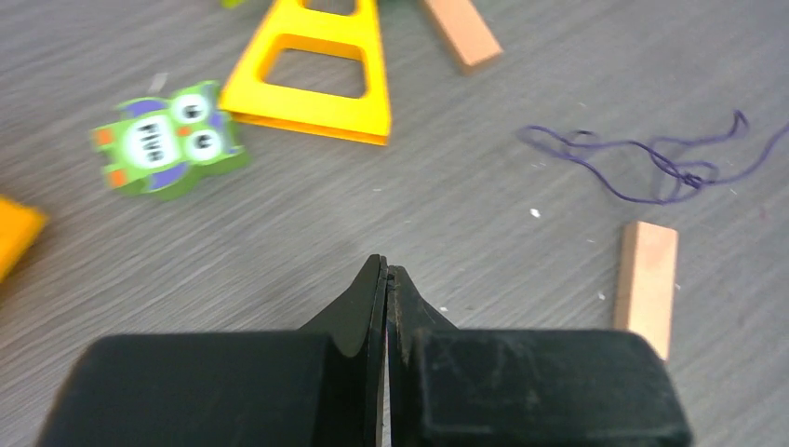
1. The small wooden block at (645, 293) - right of the hand or not? Write 1 for yes and 0 for no.
1
2. Is the small wooden block at (645, 293) beyond where the jaws end up after a 2 cm advance along their pointing direction? Write 1 for yes and 0 for no.
1
